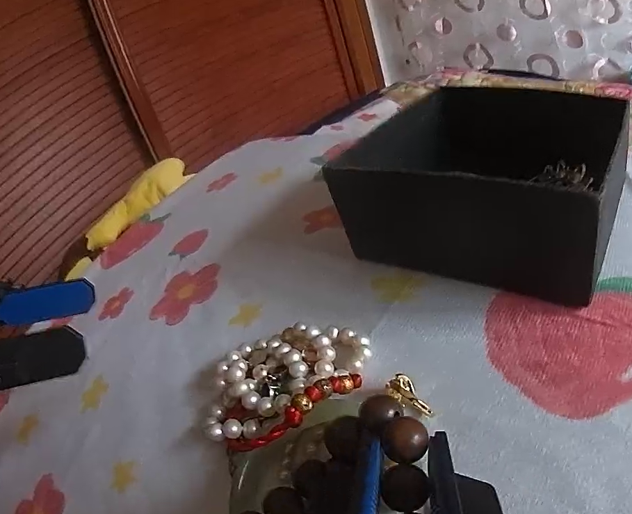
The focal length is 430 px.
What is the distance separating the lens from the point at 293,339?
0.180 m

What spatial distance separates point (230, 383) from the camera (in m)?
0.169

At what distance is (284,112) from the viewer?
1.165 m

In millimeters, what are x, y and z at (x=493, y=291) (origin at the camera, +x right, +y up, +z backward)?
(78, -14, -178)

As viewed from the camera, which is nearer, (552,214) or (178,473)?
(552,214)

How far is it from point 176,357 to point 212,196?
0.203 meters

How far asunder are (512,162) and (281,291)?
163 millimetres

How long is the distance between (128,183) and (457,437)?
935 millimetres

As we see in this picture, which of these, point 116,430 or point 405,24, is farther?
point 405,24

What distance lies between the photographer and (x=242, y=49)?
3.329ft

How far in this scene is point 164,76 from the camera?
0.875 meters

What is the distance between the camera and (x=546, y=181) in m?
0.224

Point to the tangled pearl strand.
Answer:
(274,378)

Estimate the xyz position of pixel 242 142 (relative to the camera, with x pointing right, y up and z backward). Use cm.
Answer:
(-19.6, 29.8, -107.9)

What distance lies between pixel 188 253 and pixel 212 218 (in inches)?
1.82

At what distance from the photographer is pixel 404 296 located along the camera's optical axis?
0.196 metres

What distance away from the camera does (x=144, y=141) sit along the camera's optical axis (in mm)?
904

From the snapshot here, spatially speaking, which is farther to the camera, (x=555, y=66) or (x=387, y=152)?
(x=555, y=66)
